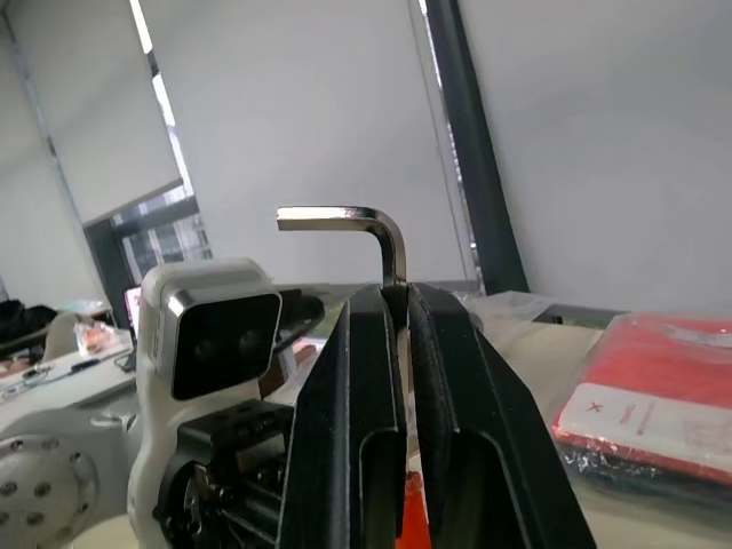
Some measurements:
range to point (667, 455) (centimeters): 29
camera-to-point (477, 265) distance (centimeters): 90
point (74, 496)-to-point (390, 50) depth gap (centimeters): 66
point (209, 280) camera depth (centimeters): 17
